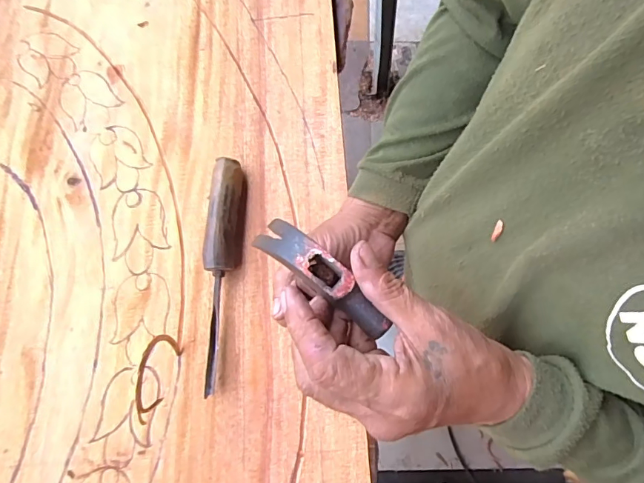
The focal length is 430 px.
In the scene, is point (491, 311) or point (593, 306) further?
point (491, 311)

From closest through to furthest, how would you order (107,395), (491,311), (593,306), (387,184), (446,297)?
(593,306)
(491,311)
(446,297)
(387,184)
(107,395)

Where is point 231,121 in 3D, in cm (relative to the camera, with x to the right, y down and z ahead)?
(-10.6, -14.3, 51.9)

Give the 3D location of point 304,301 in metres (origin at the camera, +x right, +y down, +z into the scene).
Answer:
(-0.009, 0.034, 0.240)

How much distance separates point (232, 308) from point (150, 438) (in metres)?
0.144

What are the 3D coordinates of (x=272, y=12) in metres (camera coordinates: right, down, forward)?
(-0.062, -0.295, 0.557)

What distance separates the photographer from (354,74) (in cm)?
161.2

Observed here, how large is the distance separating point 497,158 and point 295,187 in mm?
266

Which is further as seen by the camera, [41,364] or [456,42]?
[41,364]

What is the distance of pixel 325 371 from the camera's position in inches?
8.67

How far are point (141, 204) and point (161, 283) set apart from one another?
3.77 inches

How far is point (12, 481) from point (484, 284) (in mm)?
481

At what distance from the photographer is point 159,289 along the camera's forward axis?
474mm

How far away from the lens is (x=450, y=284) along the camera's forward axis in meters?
0.337

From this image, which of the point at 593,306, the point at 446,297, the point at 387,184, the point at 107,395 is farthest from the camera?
the point at 107,395

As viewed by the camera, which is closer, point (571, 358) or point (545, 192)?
point (545, 192)

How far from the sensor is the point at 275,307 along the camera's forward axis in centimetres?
37.0

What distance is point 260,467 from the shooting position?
415mm

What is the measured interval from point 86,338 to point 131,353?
5.1 cm

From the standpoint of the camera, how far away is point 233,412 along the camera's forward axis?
1.415ft

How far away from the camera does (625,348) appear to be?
0.214 m

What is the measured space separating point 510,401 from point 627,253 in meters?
0.110

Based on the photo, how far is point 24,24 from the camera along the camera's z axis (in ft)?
1.931
